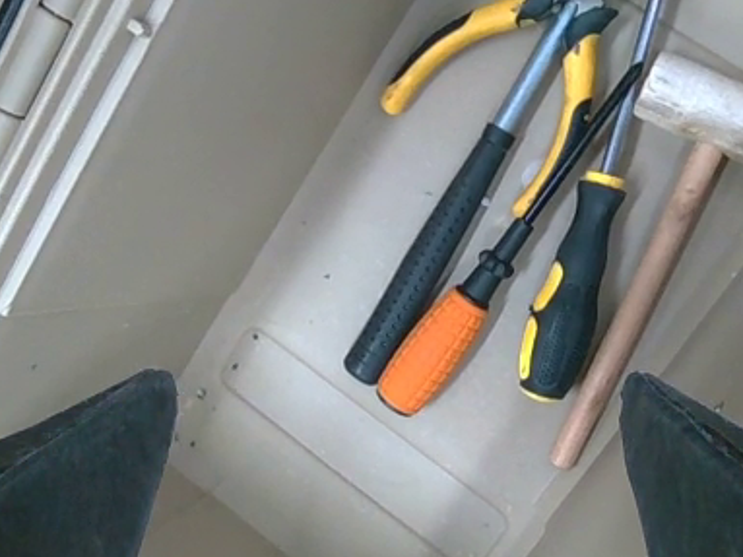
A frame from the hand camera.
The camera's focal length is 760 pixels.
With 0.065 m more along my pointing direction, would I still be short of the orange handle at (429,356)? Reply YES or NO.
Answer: YES
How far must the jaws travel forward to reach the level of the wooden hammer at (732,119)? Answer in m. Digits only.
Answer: 0.168
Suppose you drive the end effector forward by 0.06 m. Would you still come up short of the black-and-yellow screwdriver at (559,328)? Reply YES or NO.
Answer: YES
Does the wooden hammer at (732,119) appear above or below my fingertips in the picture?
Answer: above
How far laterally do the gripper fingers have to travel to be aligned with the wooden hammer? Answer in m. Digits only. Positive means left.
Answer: -0.129
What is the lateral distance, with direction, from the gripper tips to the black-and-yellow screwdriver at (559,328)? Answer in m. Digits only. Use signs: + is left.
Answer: -0.063
